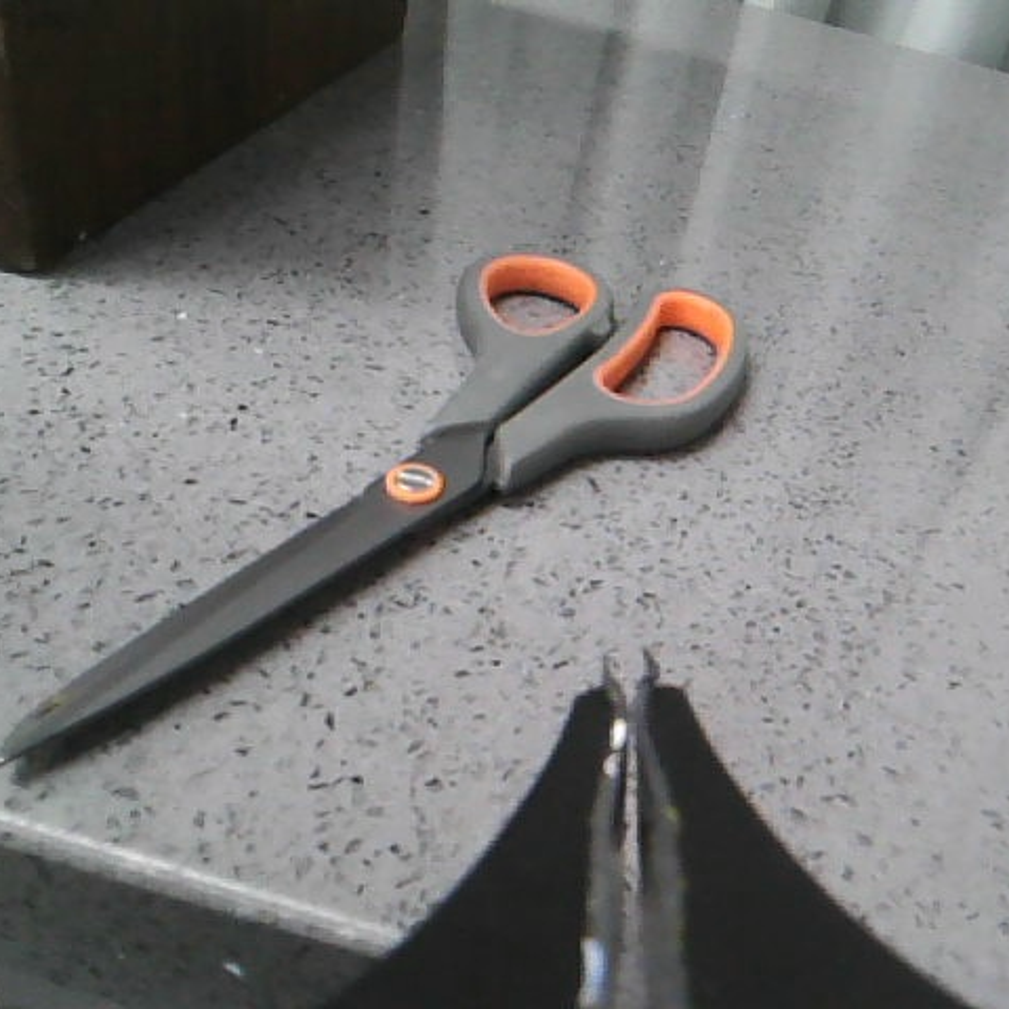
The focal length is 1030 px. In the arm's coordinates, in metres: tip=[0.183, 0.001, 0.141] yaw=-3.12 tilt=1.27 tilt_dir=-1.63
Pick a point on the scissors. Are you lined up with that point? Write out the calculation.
Scissors: at (507, 434)
Going straight down, the gripper lands at: (553, 981)
Offset right in the image ~ -0.018 m
Offset up in the image ~ 0.119 m
Image right, in the arm's axes = (cos(yaw), sin(yaw)) = (cos(-3.12), sin(-3.12)) = (-1.000, -0.022)
Image up, in the arm's axes = (-sin(yaw), cos(yaw)) = (0.022, -1.000)
Move = offset right * image right + offset up * image up = -0.018 * (-1.000, -0.022) + 0.119 * (0.022, -1.000) = (0.021, -0.119) m
New position = tip + move = (0.183, 0.001) + (0.021, -0.119) = (0.204, -0.118) m
Length of the move = sqrt(0.021**2 + (-0.119)**2) = 0.121 m
Lined up (within 0.02 m)? 0.121 >= 0.02, so no
